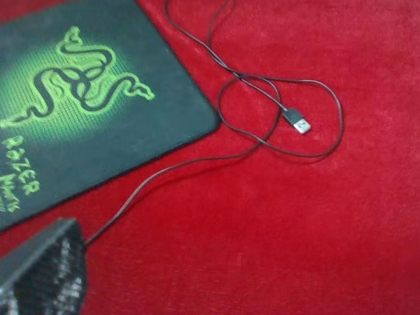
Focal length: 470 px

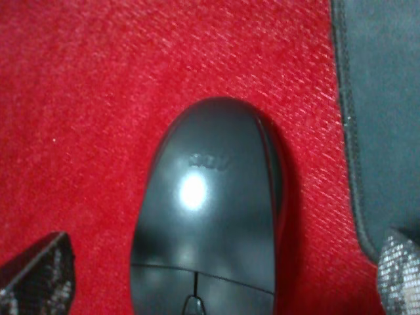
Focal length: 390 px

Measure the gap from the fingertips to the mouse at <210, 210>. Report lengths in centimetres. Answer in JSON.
{"result_cm": 2.1}

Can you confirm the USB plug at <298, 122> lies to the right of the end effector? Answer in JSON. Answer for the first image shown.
{"result": true}

